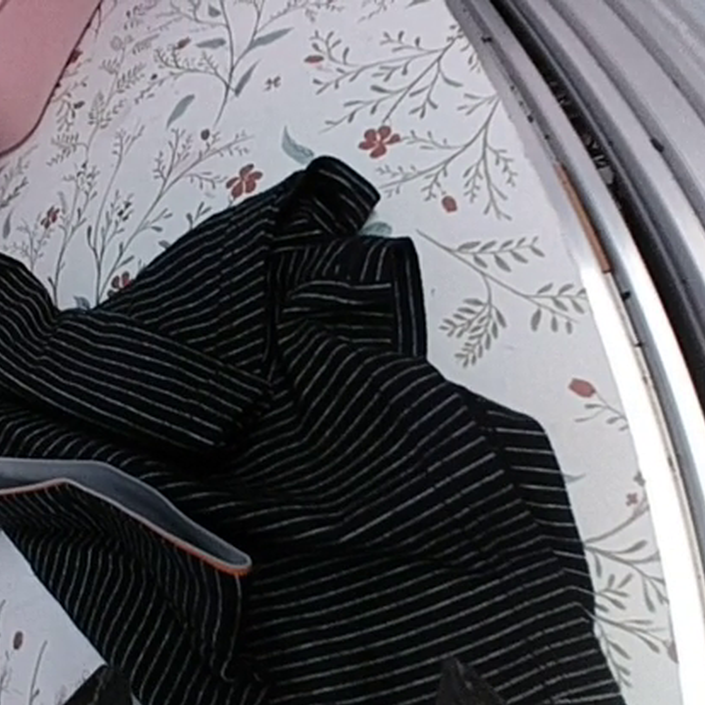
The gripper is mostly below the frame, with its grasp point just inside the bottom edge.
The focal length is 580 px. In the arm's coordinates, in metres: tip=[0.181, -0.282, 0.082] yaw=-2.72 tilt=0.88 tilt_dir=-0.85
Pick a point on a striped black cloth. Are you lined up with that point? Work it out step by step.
Striped black cloth: pixel (256, 382)
Where the gripper would land if lowered straight down: (371, 665)
Error right in the picture: about -0.033 m
Error up in the picture: about 0.090 m
Picture right, in the arm's axes = (cos(yaw), sin(yaw)) = (cos(-2.72), sin(-2.72)) = (-0.912, -0.409)
Picture up, in the arm's axes = (-sin(yaw), cos(yaw)) = (0.409, -0.912)
Move = error right * picture right + error up * picture up = -0.033 * (-0.912, -0.409) + 0.090 * (0.409, -0.912) = (0.067, -0.069) m
Goal = tip + move = (0.181, -0.282) + (0.067, -0.069) = (0.248, -0.351) m
Length of the move = sqrt(0.067^2 + (-0.069)^2) = 0.096 m
Lined up (within 0.02 m)? 0.096 >= 0.02, so no
